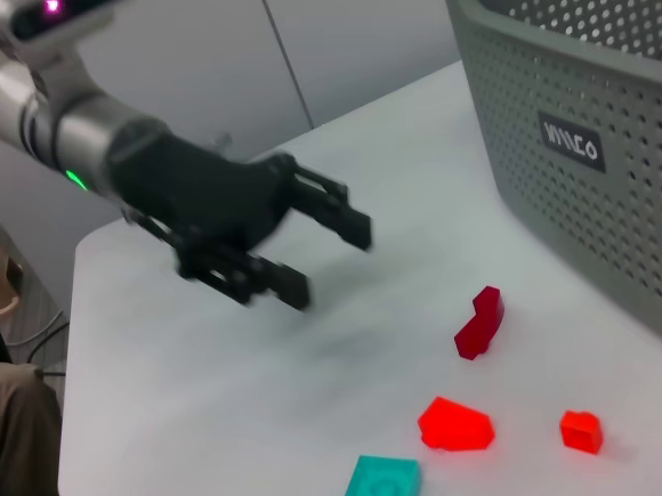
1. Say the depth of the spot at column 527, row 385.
roughly 14.8 inches
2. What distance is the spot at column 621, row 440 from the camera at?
roughly 13.0 inches
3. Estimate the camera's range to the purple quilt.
not found
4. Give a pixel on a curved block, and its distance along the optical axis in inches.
column 481, row 324, 15.9 inches
